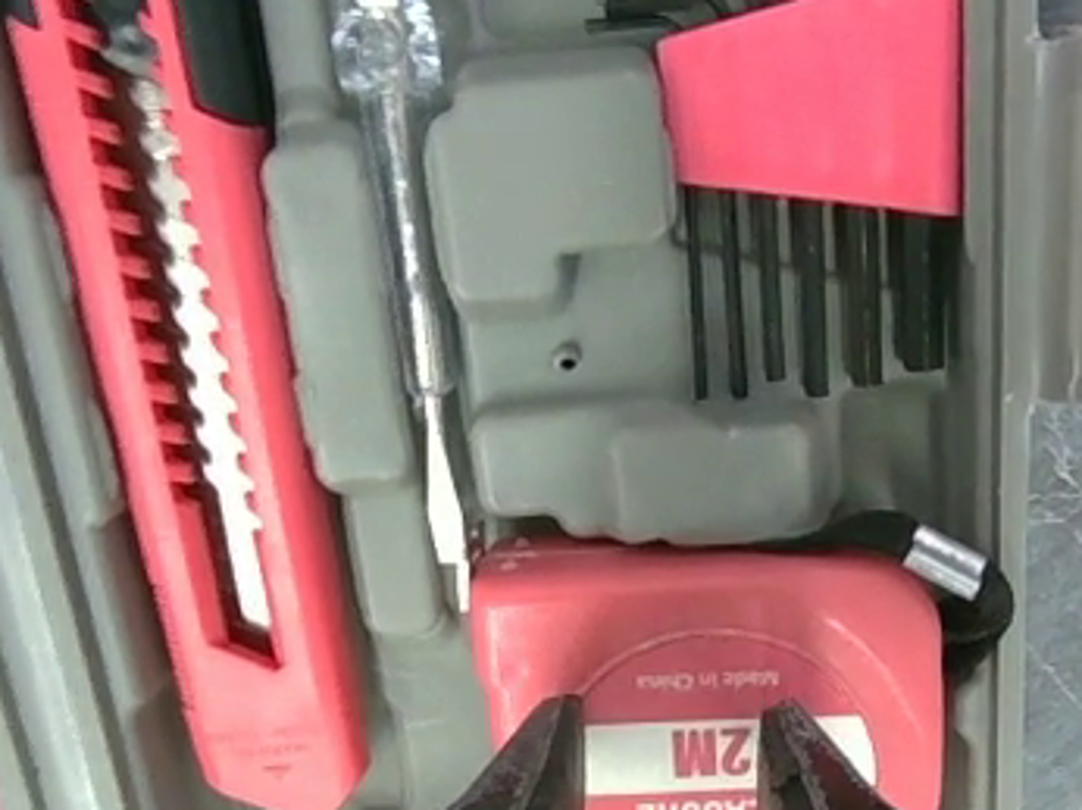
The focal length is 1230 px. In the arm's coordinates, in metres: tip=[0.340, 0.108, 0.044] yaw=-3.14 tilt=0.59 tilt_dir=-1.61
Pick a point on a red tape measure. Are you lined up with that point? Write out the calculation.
Red tape measure: at (692, 614)
Where the gripper would land: (667, 712)
Gap right in the picture ~ 0.004 m
Gap up in the picture ~ 0.012 m
Picture right, in the arm's axes = (cos(yaw), sin(yaw)) = (cos(-3.14), sin(-3.14)) = (-1.000, -0.002)
Picture up, in the arm's axes = (-sin(yaw), cos(yaw)) = (0.002, -1.000)
Move = gap right * picture right + gap up * picture up = 0.004 * (-1.000, -0.002) + 0.012 * (0.002, -1.000) = (-0.004, -0.012) m
Goal = tip + move = (0.340, 0.108) + (-0.004, -0.012) = (0.336, 0.096) m
Distance to move = sqrt((-0.004)**2 + (-0.012)**2) = 0.013 m
Lined up (within 0.02 m)? 0.013 < 0.02, so yes
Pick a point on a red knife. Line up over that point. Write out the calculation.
Red knife: at (192, 333)
Where the gripper would land: (667, 712)
Gap right in the picture ~ -0.056 m
Gap up in the picture ~ 0.046 m
Picture right, in the arm's axes = (cos(yaw), sin(yaw)) = (cos(-3.14), sin(-3.14)) = (-1.000, -0.002)
Picture up, in the arm's axes = (-sin(yaw), cos(yaw)) = (0.002, -1.000)
Move = gap right * picture right + gap up * picture up = -0.056 * (-1.000, -0.002) + 0.046 * (0.002, -1.000) = (0.056, -0.046) m
Goal = tip + move = (0.340, 0.108) + (0.056, -0.046) = (0.396, 0.062) m
Distance to move = sqrt(0.056**2 + (-0.046)**2) = 0.072 m
Lined up before the move (within 0.02 m)? 0.072 >= 0.02, so no
